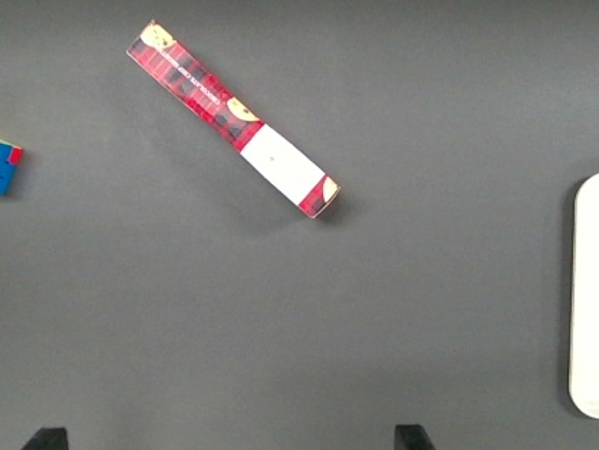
The red cookie box is roughly 0.035 m across.
The longest visible dimension of the red cookie box is 0.236 m.
The camera is separated from the red cookie box by 0.517 m.
